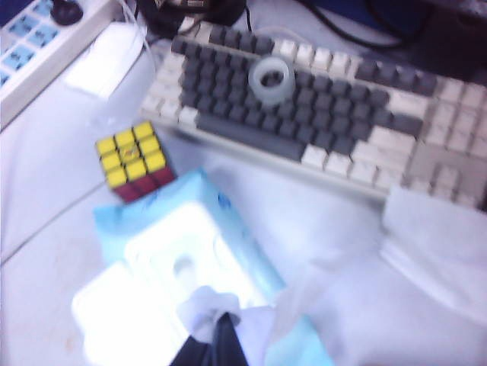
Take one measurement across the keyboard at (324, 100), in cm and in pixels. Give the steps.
Actual size ≈ 13.1 cm
Opposite edges: (308, 174), (336, 52)
Apparent size = √((336 - 308)² + (174 - 52)²) = 125 px
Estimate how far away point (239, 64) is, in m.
0.38
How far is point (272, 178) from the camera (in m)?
0.37
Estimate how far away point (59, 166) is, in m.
0.40
